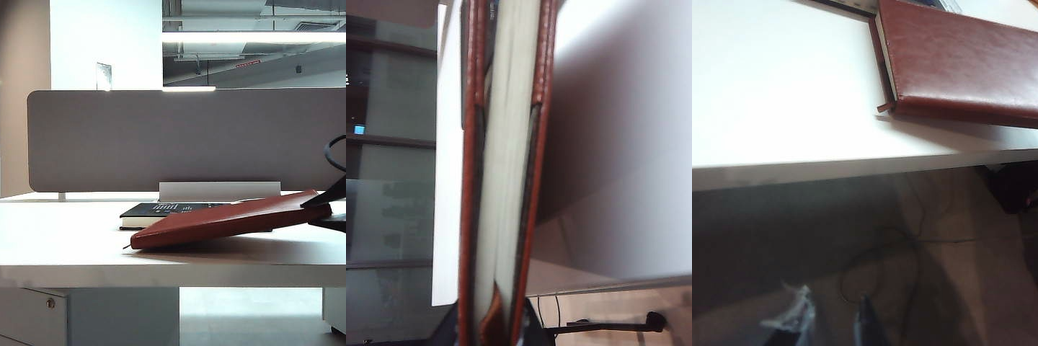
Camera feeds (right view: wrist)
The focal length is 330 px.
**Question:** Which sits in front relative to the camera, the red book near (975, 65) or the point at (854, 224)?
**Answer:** The red book near (975, 65).

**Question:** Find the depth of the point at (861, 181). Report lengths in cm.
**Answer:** 120.5 centimeters.

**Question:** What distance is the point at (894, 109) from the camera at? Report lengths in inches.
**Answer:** 10.4 inches.

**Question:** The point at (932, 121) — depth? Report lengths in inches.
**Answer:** 11.8 inches.

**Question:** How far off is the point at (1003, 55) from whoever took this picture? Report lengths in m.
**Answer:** 0.332 meters.

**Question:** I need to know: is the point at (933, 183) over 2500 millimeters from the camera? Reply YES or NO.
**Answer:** NO.

